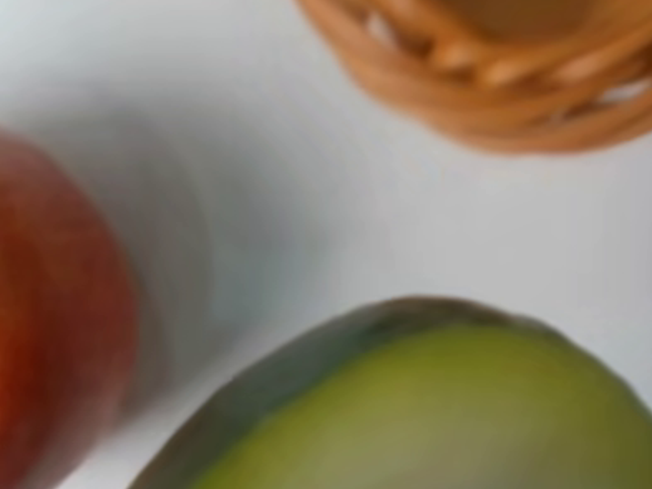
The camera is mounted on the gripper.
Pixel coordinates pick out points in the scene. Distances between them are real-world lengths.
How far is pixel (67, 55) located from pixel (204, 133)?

0.034m

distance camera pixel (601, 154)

0.205m

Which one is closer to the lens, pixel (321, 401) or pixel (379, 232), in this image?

Pixel (321, 401)

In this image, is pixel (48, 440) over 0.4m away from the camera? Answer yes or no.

No

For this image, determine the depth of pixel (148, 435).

0.222m

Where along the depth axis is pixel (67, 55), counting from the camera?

0.219m

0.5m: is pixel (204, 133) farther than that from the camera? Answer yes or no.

No

